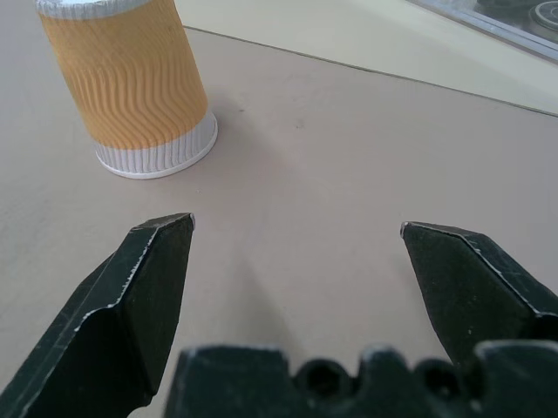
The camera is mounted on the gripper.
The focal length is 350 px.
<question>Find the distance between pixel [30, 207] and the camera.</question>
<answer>18.5 cm</answer>
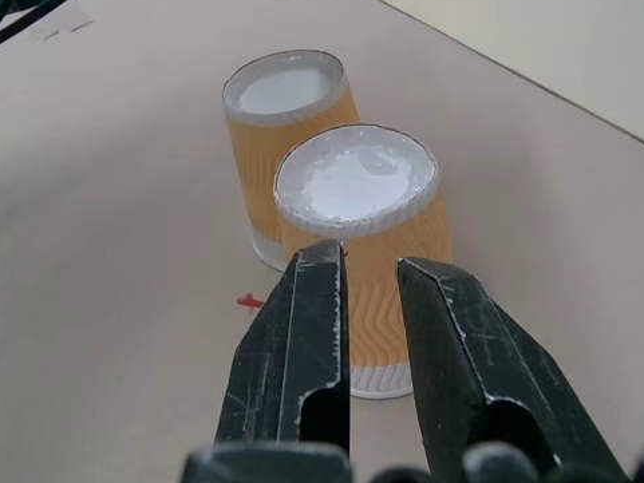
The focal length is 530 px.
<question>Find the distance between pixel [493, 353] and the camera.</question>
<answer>6.7 cm</answer>
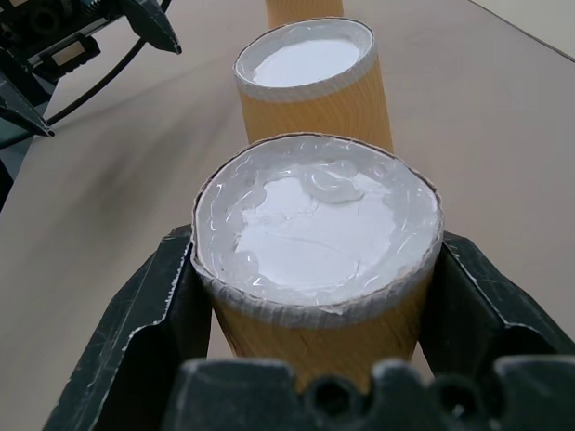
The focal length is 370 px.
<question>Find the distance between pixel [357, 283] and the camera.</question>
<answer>6.6 cm</answer>
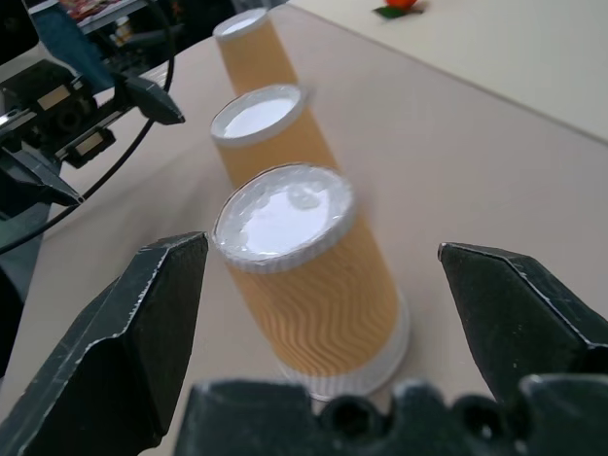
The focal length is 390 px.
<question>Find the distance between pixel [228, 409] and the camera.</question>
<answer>4.8 cm</answer>
